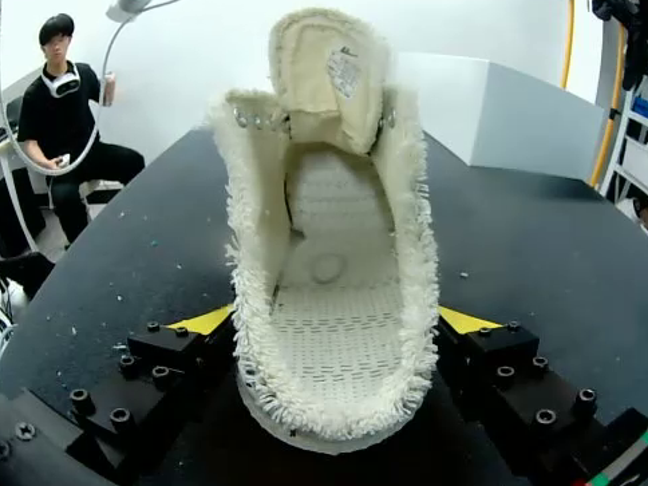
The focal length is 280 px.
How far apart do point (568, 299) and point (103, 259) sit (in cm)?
32.5

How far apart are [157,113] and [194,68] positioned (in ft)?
1.200

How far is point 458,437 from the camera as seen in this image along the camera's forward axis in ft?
0.280

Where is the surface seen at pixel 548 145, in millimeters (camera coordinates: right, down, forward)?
(334, -136, 304)

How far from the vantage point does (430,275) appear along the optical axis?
0.090 metres

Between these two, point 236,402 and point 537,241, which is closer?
point 236,402

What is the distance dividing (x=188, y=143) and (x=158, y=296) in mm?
291

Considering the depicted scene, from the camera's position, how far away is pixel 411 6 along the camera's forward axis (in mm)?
1011

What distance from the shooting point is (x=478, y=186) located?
0.273 metres

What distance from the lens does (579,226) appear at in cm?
21.5

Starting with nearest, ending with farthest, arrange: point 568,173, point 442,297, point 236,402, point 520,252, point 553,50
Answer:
point 236,402 < point 442,297 < point 520,252 < point 568,173 < point 553,50

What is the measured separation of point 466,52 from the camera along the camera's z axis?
45.22 inches

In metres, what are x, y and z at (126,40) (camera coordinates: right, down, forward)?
(-1.188, -1.124, 1.024)

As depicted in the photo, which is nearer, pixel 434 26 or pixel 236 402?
pixel 236 402

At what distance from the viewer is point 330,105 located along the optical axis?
0.157 m

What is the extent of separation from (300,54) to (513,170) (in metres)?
0.344

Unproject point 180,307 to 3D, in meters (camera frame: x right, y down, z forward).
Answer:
(-0.076, 0.036, 0.134)

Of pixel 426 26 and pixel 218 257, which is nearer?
pixel 218 257

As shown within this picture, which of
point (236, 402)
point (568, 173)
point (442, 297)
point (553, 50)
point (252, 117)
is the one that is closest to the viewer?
point (236, 402)

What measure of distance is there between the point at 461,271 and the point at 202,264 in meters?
0.162

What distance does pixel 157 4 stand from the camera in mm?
919

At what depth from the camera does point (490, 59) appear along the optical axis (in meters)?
1.155

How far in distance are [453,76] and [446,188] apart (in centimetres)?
19.9
